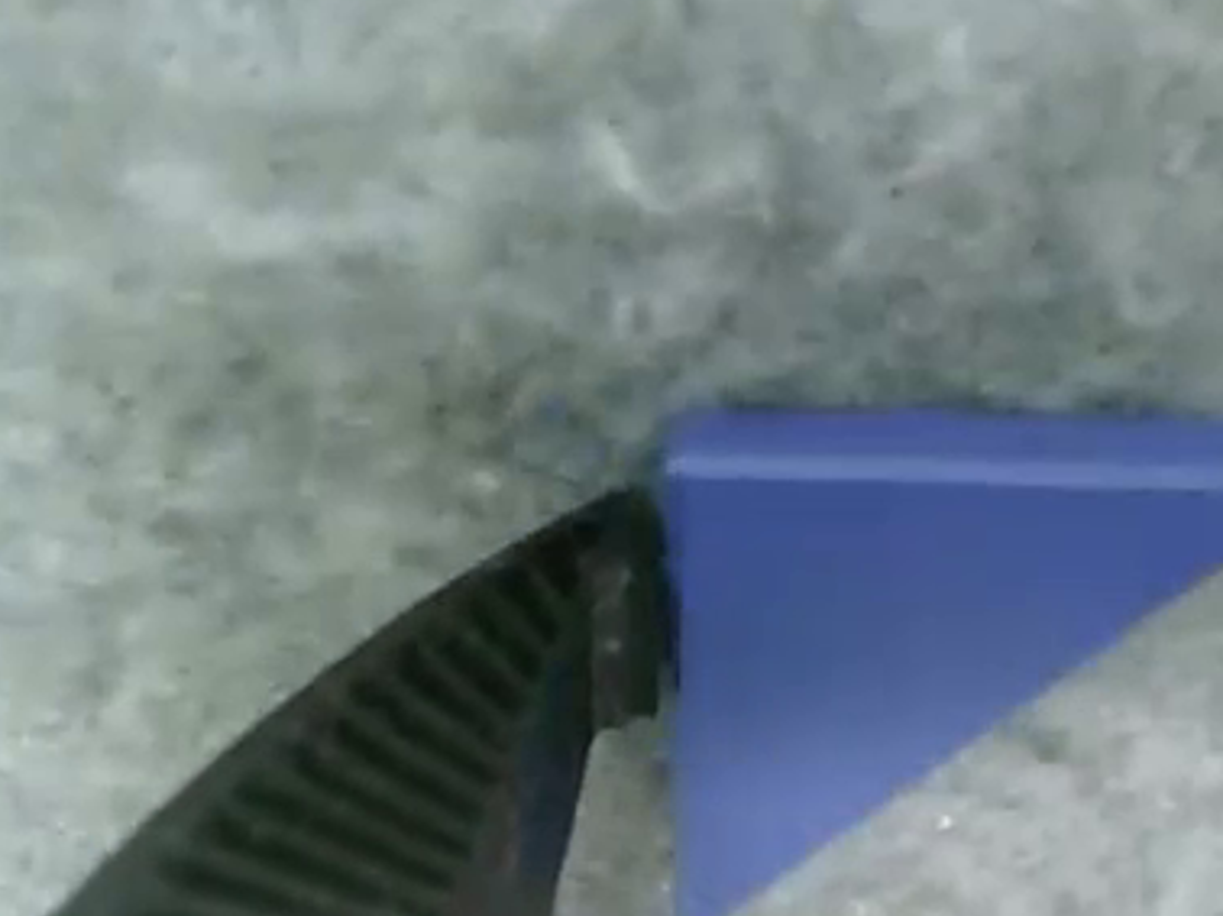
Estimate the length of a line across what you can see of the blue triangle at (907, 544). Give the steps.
Actual size ≈ 3.3 cm
Edges: (815, 412), (1019, 704)
Size in the image = √((1019 - 815)² + (704 - 412)²) = 356 px
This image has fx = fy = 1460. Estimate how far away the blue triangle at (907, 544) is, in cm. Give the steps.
Distance from the camera = focal length × actual size / size in the image = 1460 × 3.3 / 356 = 13.5 cm
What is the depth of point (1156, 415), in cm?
12.6
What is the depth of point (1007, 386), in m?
0.126
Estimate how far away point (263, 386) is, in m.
0.133
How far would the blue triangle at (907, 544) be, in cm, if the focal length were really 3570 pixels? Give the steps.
Distance from the camera = focal length × actual size / size in the image = 3570 × 3.3 / 356 = 33.1 cm
